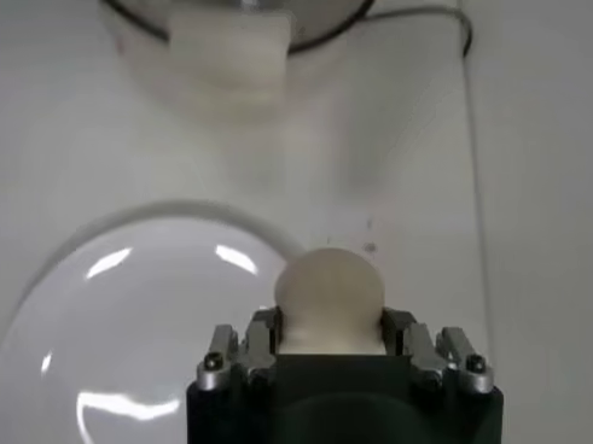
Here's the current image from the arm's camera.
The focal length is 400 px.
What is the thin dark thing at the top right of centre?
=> A black cable
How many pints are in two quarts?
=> Four pints
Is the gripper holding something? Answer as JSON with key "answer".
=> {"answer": "yes"}
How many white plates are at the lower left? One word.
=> One
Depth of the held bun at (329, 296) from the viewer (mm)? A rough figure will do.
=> 228 mm
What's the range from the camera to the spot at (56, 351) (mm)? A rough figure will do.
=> 373 mm
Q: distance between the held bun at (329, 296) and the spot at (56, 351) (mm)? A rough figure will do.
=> 290 mm
